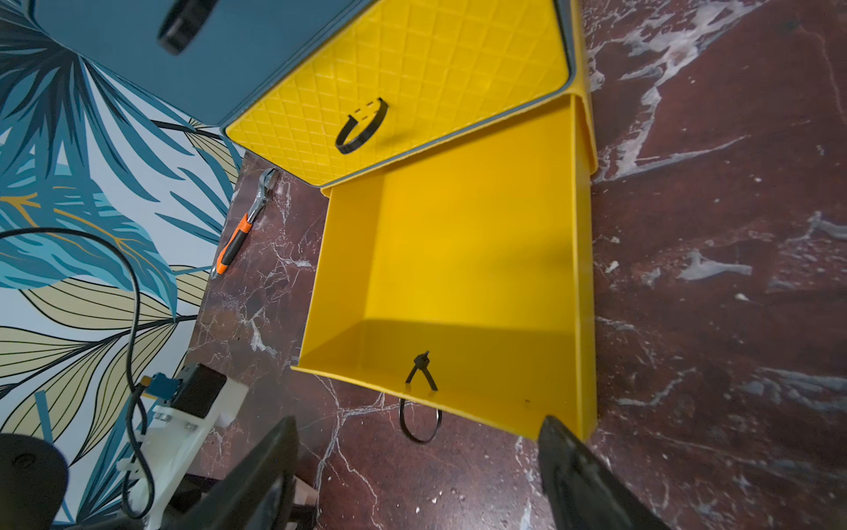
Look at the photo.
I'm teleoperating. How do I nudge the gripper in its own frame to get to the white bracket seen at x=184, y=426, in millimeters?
left by 165 millimeters; down by 104 millimeters; forward by 76 millimeters
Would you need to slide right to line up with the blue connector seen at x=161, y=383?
no
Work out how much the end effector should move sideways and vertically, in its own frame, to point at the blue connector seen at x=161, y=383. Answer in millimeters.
left by 188 millimeters; down by 84 millimeters
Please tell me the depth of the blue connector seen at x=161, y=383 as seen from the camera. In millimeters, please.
217 millimeters
